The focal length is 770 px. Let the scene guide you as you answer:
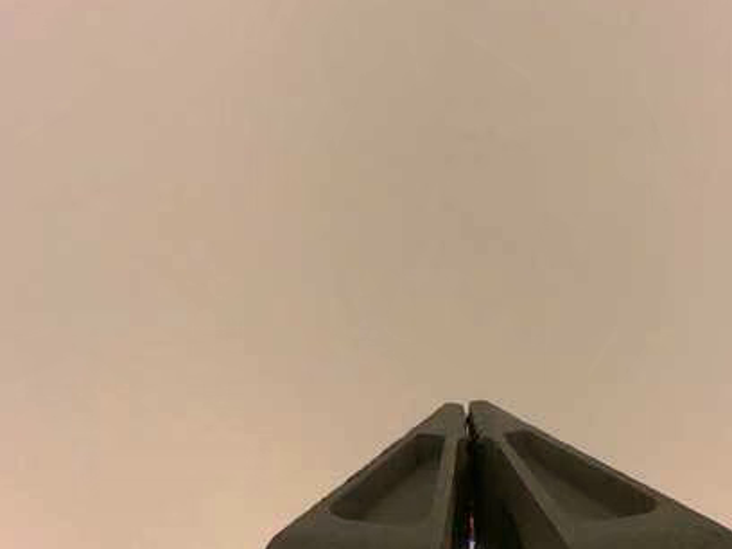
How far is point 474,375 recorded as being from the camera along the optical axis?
1.992ft

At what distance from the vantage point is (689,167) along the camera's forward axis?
53.1 cm

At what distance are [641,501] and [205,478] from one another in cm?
61.4

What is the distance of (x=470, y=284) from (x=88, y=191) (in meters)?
0.29

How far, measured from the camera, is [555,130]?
53.1 cm

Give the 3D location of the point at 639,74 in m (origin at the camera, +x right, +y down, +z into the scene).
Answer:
(0.189, -0.138, 0.514)

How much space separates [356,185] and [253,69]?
10.8 centimetres

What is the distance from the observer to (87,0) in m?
0.54

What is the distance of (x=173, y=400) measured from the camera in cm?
64.0

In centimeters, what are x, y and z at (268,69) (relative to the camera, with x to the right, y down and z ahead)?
(-6.7, -14.3, 54.3)

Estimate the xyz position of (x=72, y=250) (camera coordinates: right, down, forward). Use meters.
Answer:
(-0.223, -0.018, 0.604)

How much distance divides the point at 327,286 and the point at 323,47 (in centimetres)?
17.5

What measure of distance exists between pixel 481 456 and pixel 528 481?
24mm

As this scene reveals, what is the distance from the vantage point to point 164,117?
1.846 ft

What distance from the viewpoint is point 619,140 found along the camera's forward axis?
529mm

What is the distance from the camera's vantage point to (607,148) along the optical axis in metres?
0.53

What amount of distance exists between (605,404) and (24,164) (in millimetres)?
484

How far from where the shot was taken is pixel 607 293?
57.1cm
